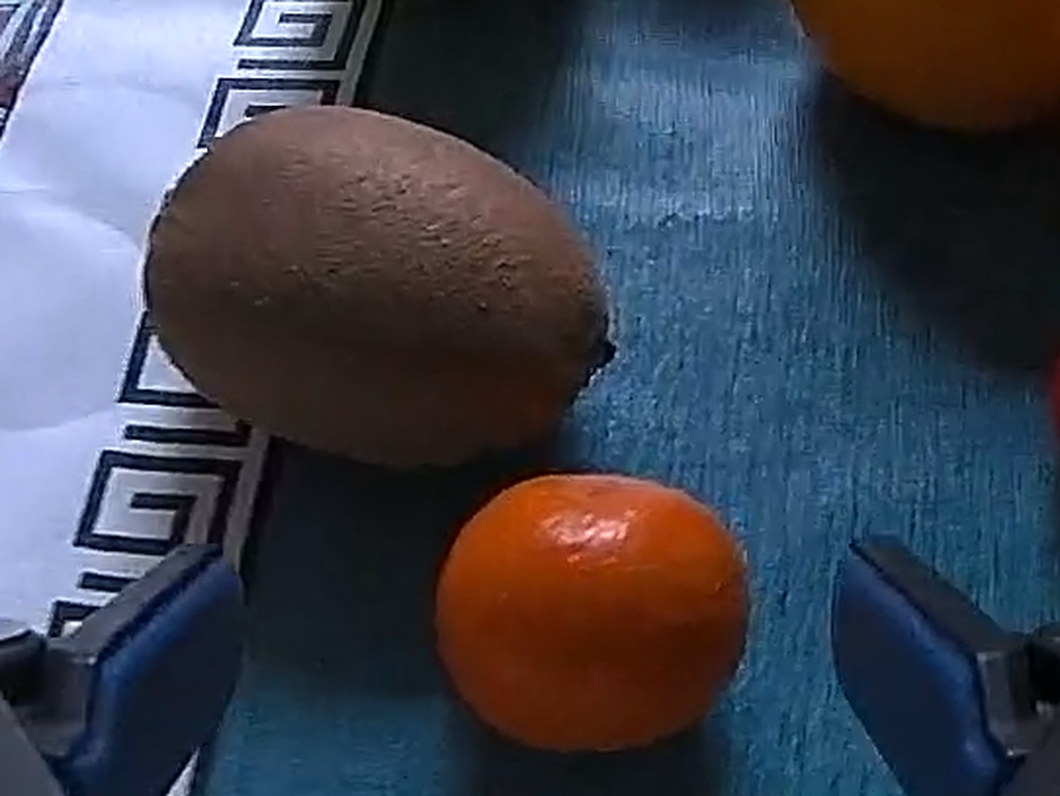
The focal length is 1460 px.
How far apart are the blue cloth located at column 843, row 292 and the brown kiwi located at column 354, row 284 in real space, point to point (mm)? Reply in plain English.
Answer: Somewhere around 79 millimetres.
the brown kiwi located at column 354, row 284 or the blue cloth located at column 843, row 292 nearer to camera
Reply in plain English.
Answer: Pretty sure it's the brown kiwi.
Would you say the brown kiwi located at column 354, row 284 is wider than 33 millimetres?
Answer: Yes.
